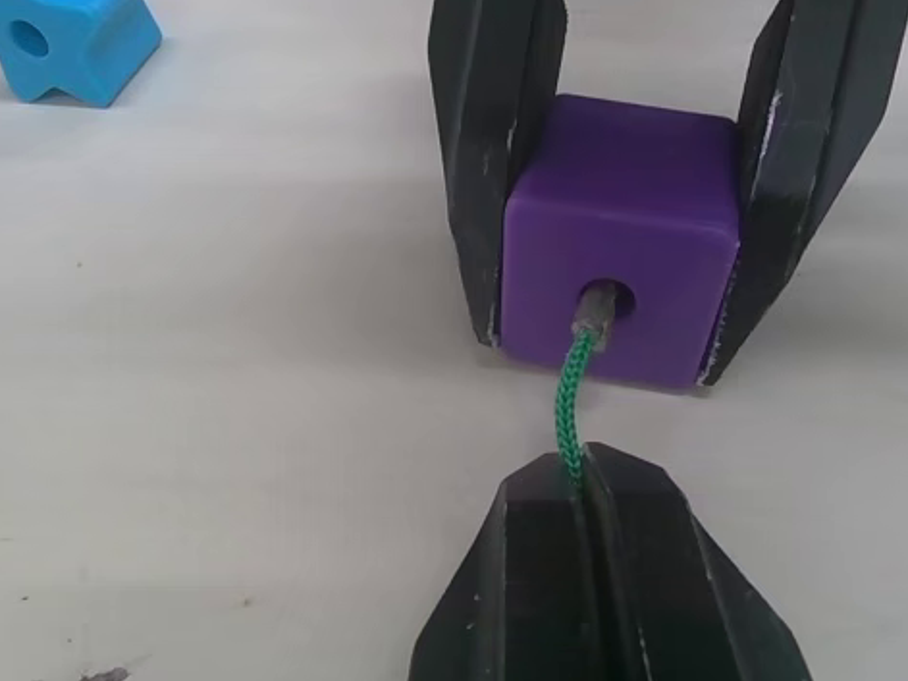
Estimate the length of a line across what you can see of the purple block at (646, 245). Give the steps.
Physical span ≈ 2.9 cm
Opposite edges: (505, 224), (734, 258)
Span in pixels = √((734 - 505)² + (258 - 224)²) = 232 px
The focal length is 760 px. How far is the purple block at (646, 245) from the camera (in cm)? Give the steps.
Distance = focal length · physical span / span in pixels = 760 · 2.9 / 232 = 9.5 cm
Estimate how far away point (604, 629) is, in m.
0.07
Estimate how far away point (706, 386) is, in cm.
11.2
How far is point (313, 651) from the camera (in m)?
0.09
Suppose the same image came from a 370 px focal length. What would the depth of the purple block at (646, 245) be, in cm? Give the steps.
Distance = focal length · physical span / span in pixels = 370 · 2.9 / 232 = 4.6 cm
